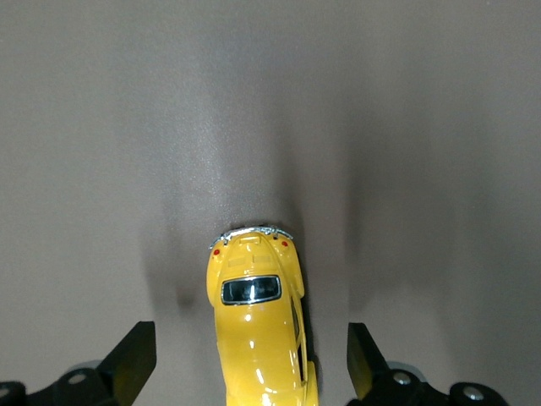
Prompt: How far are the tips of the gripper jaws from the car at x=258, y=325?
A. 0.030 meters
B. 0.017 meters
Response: A. 0.030 meters

